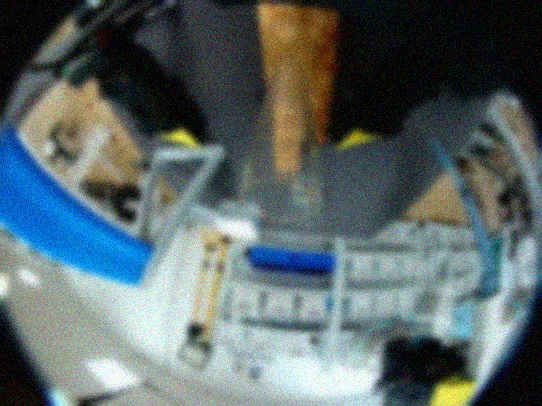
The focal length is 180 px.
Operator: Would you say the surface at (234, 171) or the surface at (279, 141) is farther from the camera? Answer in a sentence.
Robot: I'd go with the surface at (234, 171).
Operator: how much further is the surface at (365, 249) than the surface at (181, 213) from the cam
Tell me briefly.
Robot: Approximately 1.693 metres.
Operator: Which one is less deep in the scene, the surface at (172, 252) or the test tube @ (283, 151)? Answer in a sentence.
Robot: The test tube @ (283, 151) is closer.
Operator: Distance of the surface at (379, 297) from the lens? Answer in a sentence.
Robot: It's about 1.468 metres away.
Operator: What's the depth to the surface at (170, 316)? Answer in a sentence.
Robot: I'd estimate 1.887 metres.
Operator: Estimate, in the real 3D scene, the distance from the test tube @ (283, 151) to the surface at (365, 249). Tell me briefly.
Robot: Close to 2.299 metres.
